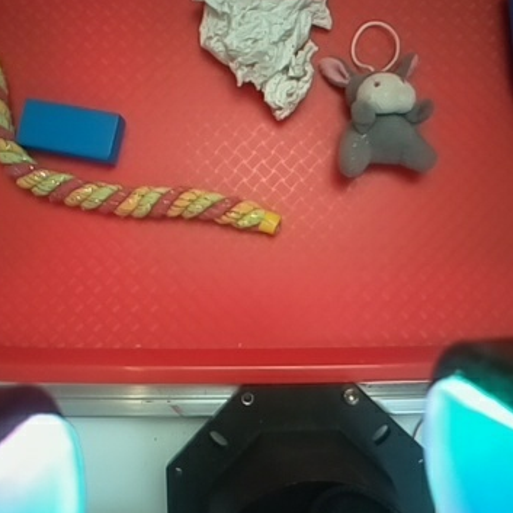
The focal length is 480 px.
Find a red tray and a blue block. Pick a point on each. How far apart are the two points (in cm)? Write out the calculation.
Red tray: pixel (252, 311), depth: about 28.4 cm
Blue block: pixel (70, 131), depth: about 28.1 cm
Offset across the image: about 15.1 cm
Depth offset = 28.4 - 28.1 = 0.3 cm
Straight-line distance = sqrt(offset across the image^2 + depth offset^2) = sqrt(15.1^2 + 0.3^2) = 15.1 cm
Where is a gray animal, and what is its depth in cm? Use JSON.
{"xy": [381, 119], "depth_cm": 26.7}
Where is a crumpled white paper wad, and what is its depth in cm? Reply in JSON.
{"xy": [259, 37], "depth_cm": 27.2}
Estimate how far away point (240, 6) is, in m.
0.277
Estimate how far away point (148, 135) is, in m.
0.290
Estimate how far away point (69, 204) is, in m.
0.282
